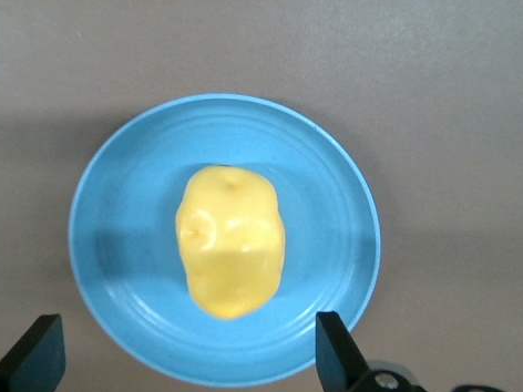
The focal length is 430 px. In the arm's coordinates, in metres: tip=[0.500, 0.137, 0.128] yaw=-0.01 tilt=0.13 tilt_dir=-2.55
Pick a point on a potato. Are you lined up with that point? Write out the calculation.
Potato: pixel (229, 239)
Where the gripper would land: (212, 251)
Offset right in the image ≈ 0.010 m
Offset up in the image ≈ 0.006 m
Image right, in the arm's axes = (cos(yaw), sin(yaw)) = (cos(-0.01), sin(-0.01)) = (1.000, -0.010)
Image up, in the arm's axes = (-sin(yaw), cos(yaw)) = (0.010, 1.000)
Move = offset right × image right + offset up × image up = 0.010 × (1.000, -0.010) + 0.006 × (0.010, 1.000) = (0.010, 0.006) m
Goal = tip + move = (0.500, 0.137) + (0.010, 0.006) = (0.510, 0.143) m
Distance to move = √(0.010² + 0.006²) = 0.012 m
Lined up (within 0.02 m)? 0.012 < 0.02, so yes
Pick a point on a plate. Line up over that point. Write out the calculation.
Plate: pixel (118, 223)
Where the gripper would land: (212, 251)
Offset right in the image ≈ -0.069 m
Offset up in the image ≈ -0.001 m
Image right, in the arm's axes = (cos(yaw), sin(yaw)) = (cos(-0.01), sin(-0.01)) = (1.000, -0.010)
Image up, in the arm's axes = (-sin(yaw), cos(yaw)) = (0.010, 1.000)
Move = offset right × image right + offset up × image up = -0.069 × (1.000, -0.010) + (-0.001) × (0.010, 1.000) = (-0.069, 0.000) m
Goal = tip + move = (0.500, 0.137) + (-0.069, 0.000) = (0.431, 0.137) m
Distance to move = √((-0.069)² + 0.000²) = 0.069 m
Lined up to begin with (within 0.02 m)? 0.069 ≥ 0.02, so no
